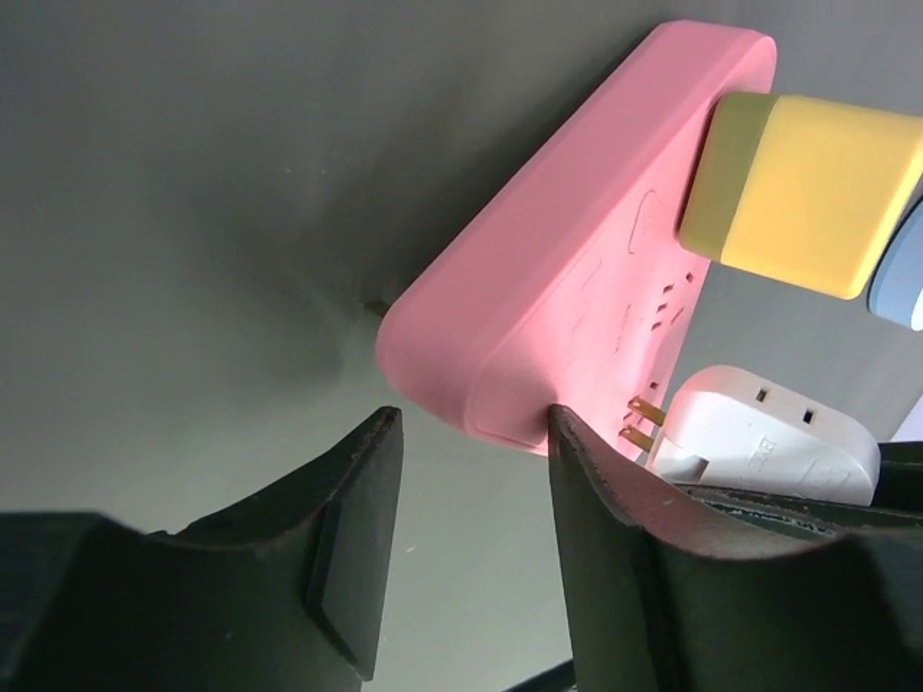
(1) The white plug at (x=739, y=431) — how wide is it in reality? Measure in cm. Number only.
Solution: 3.3
(2) How much distance lies between the white plug at (x=739, y=431) and the pink power strip at (x=558, y=302), point to point? Measure in cm. Number only.
Solution: 7.5
(3) Which of the two, the white plug at (x=739, y=431) or the pink power strip at (x=558, y=302), is further from the camera?
Solution: white plug
